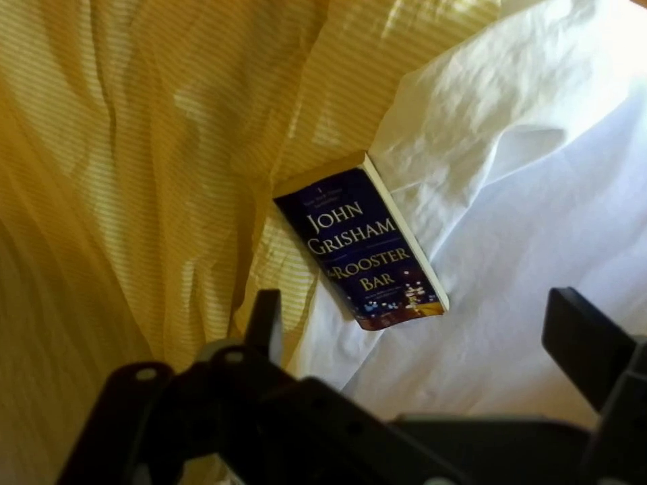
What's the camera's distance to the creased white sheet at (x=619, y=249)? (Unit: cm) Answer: About 44.3 cm from the camera.
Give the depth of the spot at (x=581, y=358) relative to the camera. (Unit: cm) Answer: Estimated at 13.8 cm.
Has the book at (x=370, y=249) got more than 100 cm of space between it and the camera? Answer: No
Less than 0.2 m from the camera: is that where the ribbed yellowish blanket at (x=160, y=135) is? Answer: No
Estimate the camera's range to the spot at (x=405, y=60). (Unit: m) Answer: Roughly 0.390 m from the viewpoint.
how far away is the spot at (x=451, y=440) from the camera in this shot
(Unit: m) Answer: 0.091 m from the camera.
